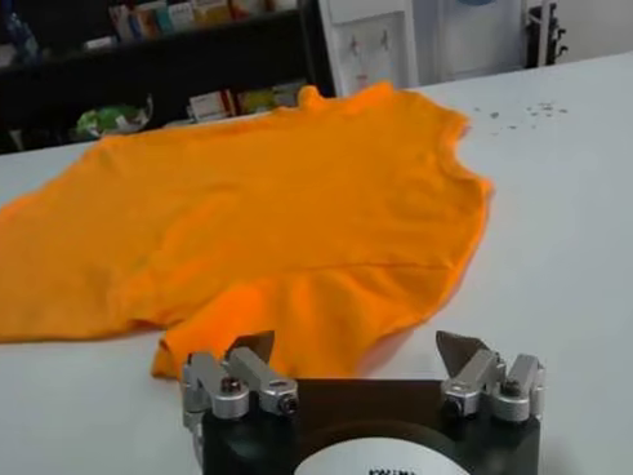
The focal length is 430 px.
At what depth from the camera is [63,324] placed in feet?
1.060

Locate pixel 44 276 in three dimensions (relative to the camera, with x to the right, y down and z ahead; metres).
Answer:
(-0.243, 0.035, 0.391)

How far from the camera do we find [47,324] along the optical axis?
1.075 ft

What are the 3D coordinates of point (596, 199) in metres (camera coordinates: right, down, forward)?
(0.211, -0.029, 0.310)

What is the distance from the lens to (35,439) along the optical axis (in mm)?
244

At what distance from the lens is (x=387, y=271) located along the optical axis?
11.15 inches

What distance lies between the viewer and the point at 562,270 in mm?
260

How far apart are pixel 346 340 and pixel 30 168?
0.666 meters

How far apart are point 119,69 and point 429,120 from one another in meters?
1.834

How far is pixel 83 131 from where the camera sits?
1.861m

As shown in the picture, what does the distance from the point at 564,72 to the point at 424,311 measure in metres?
0.466

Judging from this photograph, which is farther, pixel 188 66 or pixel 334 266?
pixel 188 66

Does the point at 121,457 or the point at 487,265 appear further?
the point at 487,265

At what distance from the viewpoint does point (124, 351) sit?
28.8cm

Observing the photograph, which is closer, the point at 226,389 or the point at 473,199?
the point at 226,389

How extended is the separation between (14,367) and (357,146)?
36.7 cm

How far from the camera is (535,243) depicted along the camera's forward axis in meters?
0.286
